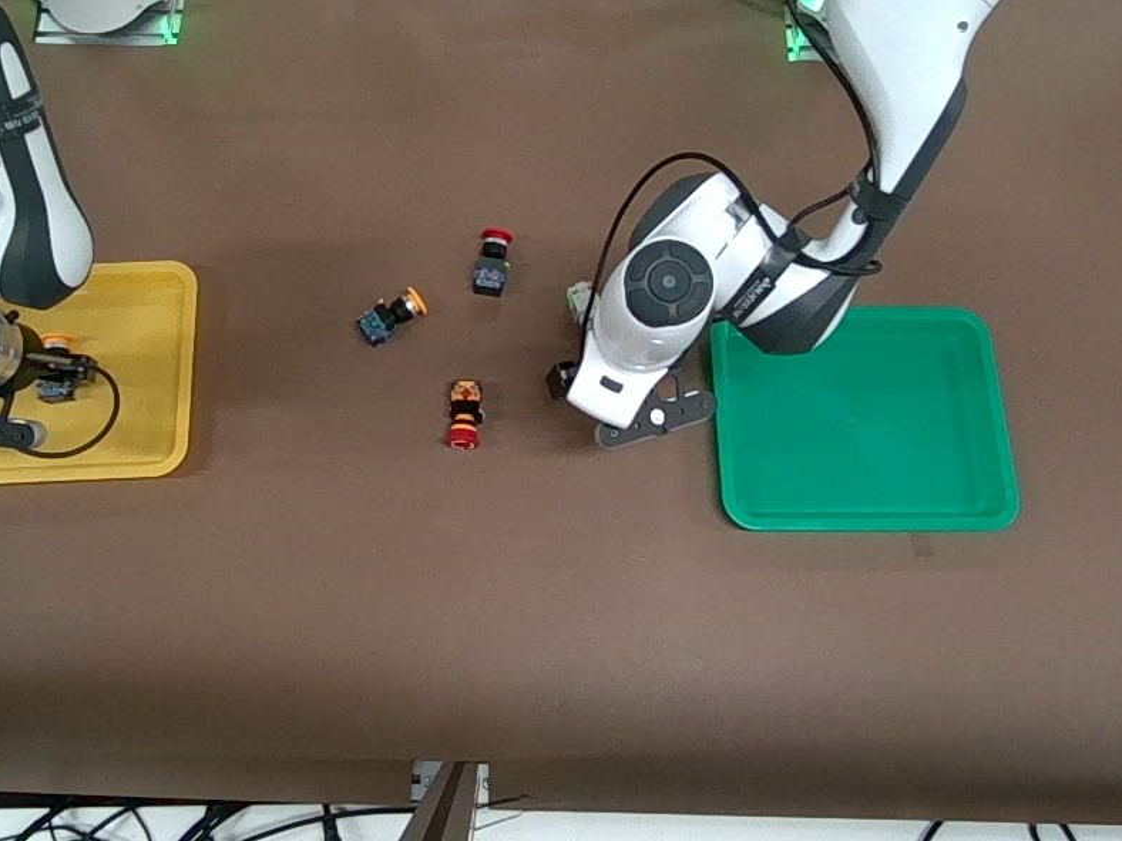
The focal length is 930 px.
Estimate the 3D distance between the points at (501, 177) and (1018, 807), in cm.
90.3
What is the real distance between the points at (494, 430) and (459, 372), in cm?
8.1
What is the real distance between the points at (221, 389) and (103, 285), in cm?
19.8
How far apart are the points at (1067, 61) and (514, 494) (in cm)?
94.8
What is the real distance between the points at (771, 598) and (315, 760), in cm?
51.8
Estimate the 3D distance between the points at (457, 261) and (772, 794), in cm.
68.8
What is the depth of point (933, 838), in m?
0.944
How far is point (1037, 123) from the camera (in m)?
1.212
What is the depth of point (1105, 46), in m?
1.254
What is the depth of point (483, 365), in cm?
110.7
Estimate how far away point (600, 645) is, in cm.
100.6
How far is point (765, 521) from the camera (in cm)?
102.9
